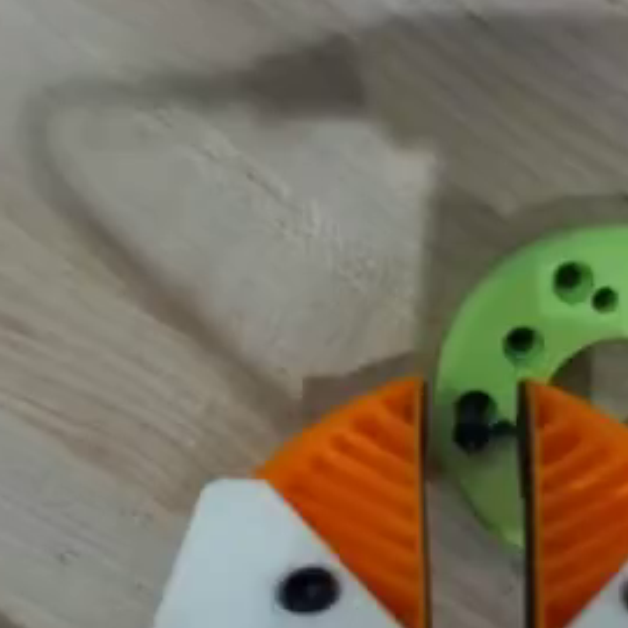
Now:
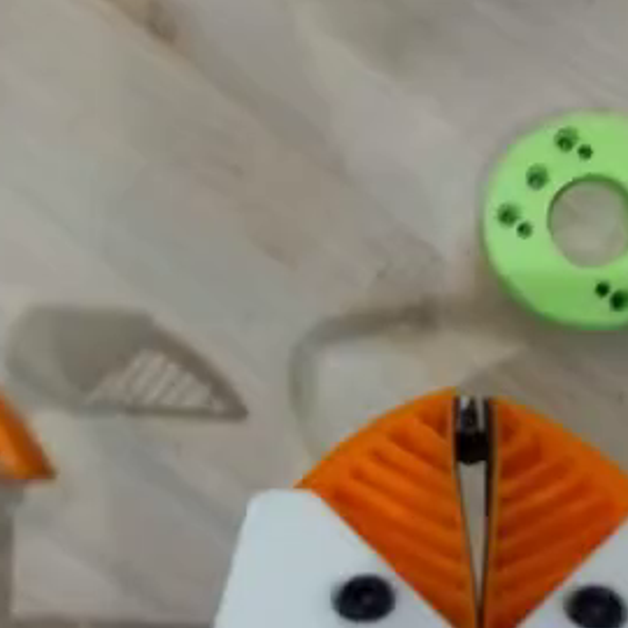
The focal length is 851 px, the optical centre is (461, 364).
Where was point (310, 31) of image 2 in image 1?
[109, 82]
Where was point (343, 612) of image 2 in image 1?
on the gripper
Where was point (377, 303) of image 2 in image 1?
hidden
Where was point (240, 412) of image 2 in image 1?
out of view
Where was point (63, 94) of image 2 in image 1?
out of view
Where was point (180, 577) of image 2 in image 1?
out of view
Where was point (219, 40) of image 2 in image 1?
out of view
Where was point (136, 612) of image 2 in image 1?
out of view
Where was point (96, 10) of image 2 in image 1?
out of view
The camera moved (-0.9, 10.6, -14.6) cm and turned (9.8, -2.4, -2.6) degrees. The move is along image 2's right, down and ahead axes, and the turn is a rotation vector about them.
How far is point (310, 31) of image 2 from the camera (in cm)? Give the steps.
Match in image 1: (109, 82)
Lens distortion: small
With the camera's turn undone = (109, 82) rotated by (-9.8, 2.4, 2.6) degrees = (173, 226)
Parallax in y = 226 - 31 = 195 px
Pixels from centre = 226 - 364 = -138 px
Depth = (focal length * move down - pixels from centre * move ahead) / parallax = (851 * 10.6 - (-138) * (-14.6)) / 195 = (9020.6 - 2014.8) / 195 = 7005.8 / 195 = 35.9 cm
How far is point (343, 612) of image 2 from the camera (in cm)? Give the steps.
Match in image 1: it moves with the camera, so can't triangulate
Depth by eye ~ 13.8 cm
